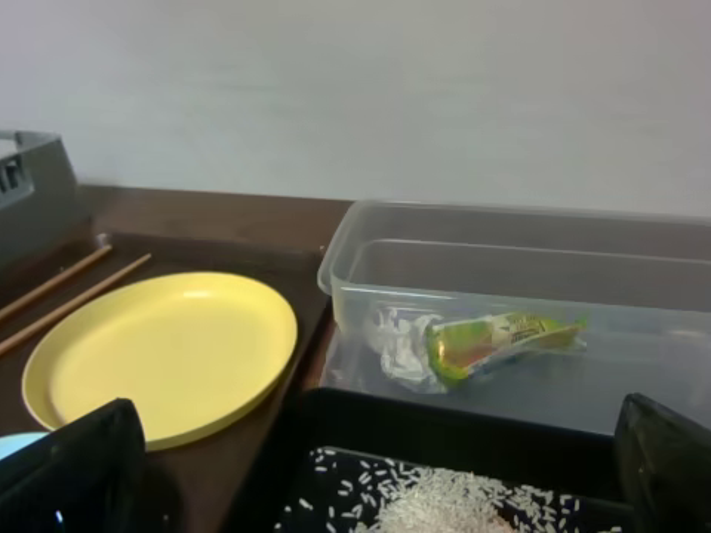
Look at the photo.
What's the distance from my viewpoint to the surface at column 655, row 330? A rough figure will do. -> 35 centimetres
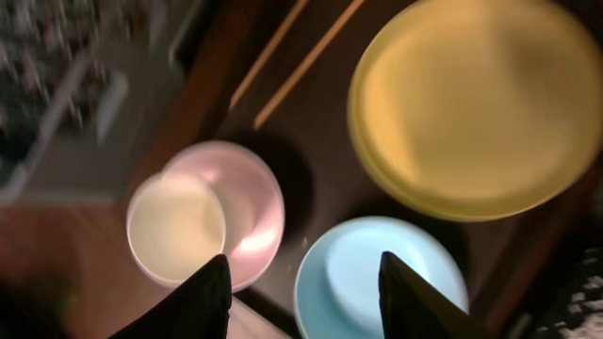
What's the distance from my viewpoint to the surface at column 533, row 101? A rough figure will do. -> 25 centimetres
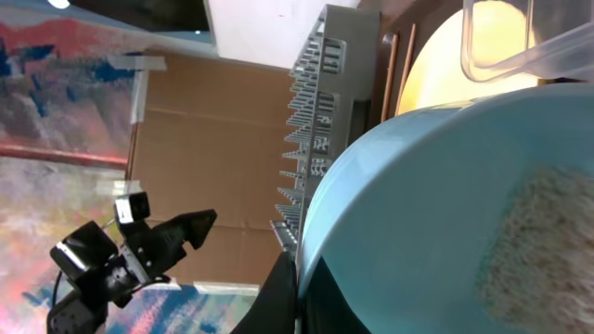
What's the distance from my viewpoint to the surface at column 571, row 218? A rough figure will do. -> 11 centimetres
